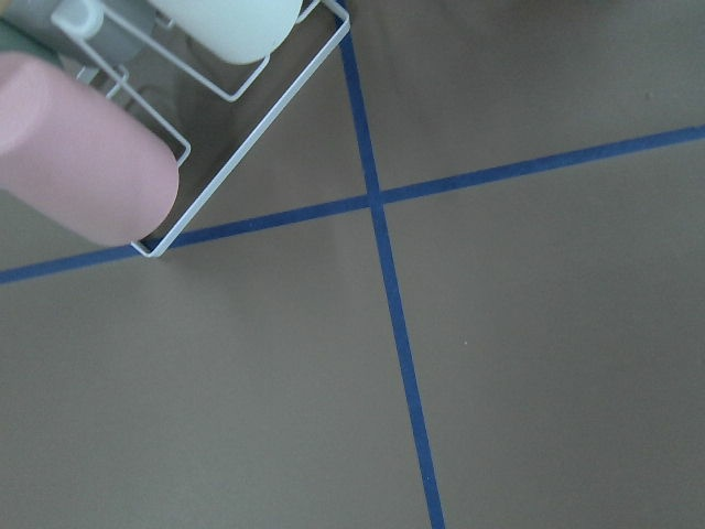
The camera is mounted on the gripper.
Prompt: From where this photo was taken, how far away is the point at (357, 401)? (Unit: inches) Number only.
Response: 14.9

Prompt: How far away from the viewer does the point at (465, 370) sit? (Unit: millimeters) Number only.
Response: 374

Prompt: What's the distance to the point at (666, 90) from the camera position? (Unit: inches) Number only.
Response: 14.4

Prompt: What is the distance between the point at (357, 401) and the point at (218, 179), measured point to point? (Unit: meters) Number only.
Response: 0.195

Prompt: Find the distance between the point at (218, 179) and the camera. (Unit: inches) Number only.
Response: 15.0

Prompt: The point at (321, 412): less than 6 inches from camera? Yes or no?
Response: No

